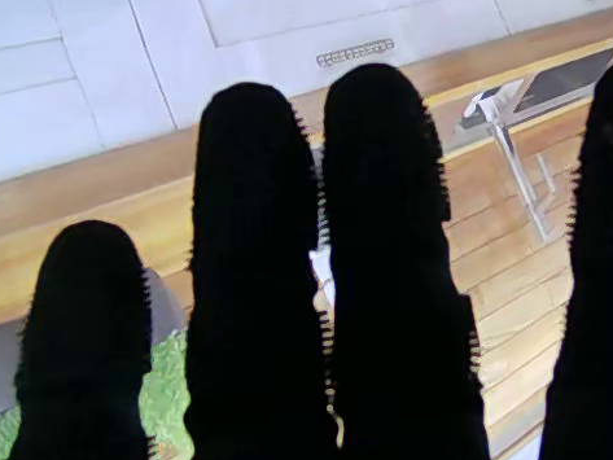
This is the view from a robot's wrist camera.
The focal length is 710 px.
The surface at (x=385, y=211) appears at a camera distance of 11 cm.
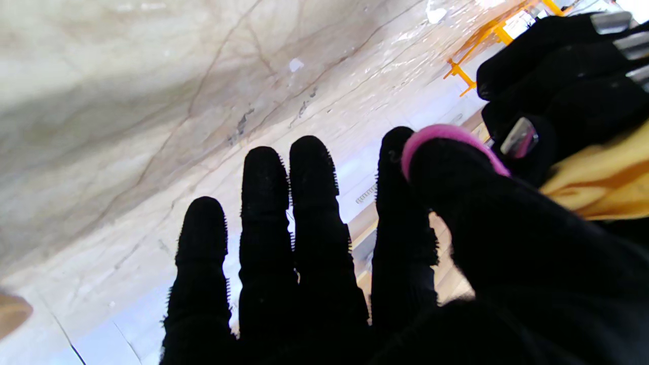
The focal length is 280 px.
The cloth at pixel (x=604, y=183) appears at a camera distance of 9 cm.
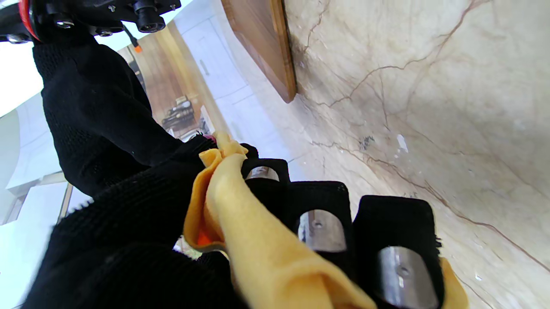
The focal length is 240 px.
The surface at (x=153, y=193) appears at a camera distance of 7 cm.
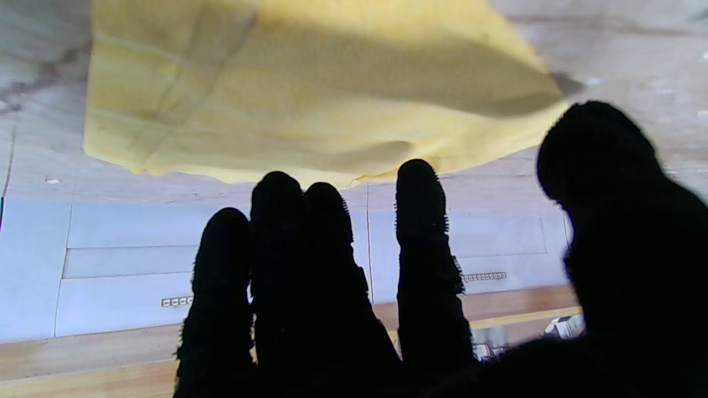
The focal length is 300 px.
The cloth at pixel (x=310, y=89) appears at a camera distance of 9 cm.
